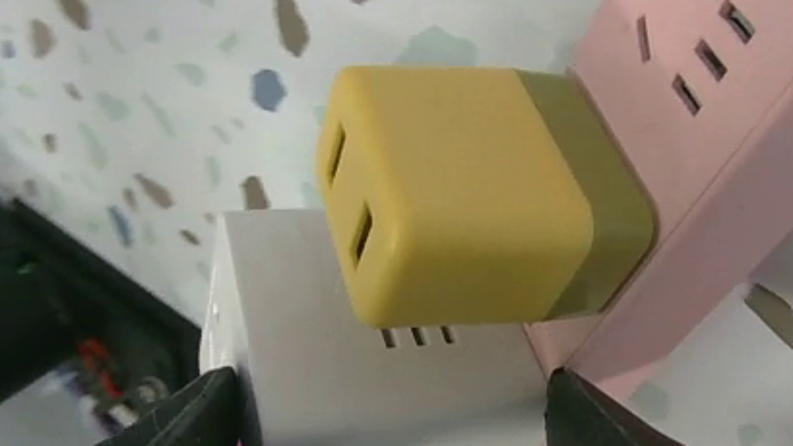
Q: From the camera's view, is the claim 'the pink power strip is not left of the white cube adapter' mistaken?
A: no
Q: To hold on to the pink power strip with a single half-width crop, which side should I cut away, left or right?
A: left
